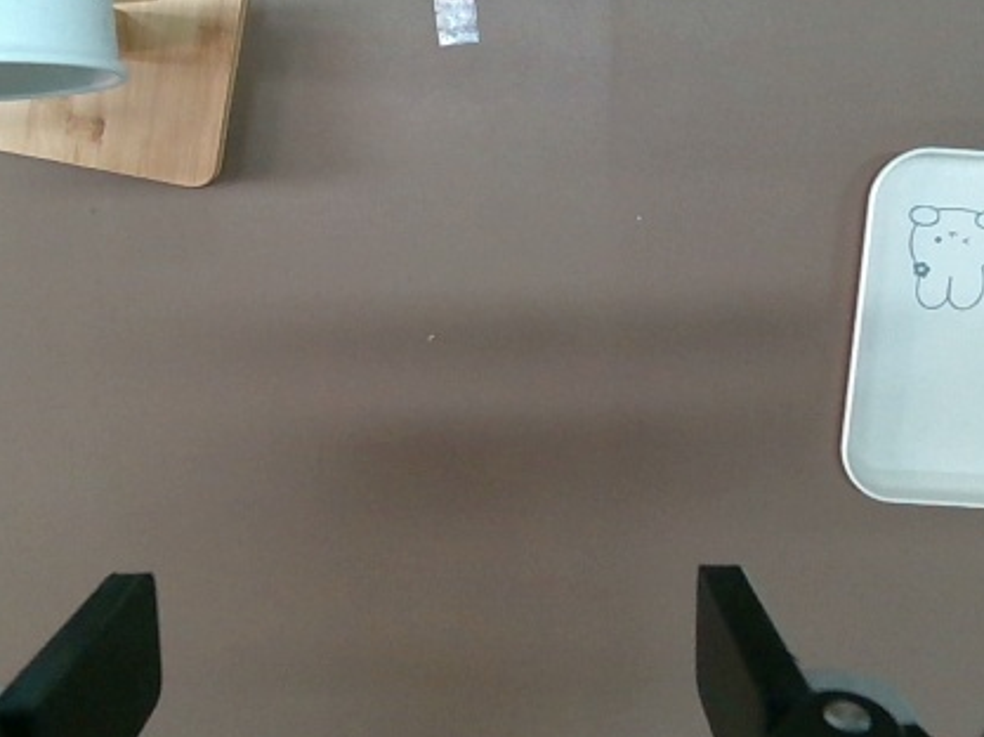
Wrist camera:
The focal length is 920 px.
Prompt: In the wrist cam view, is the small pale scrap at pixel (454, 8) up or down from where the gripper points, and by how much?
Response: Up 16.9 cm.

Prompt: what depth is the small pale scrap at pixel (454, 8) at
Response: 54.9 cm.

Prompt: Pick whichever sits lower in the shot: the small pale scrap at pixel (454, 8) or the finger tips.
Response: The finger tips.

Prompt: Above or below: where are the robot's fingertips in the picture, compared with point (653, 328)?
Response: Below.

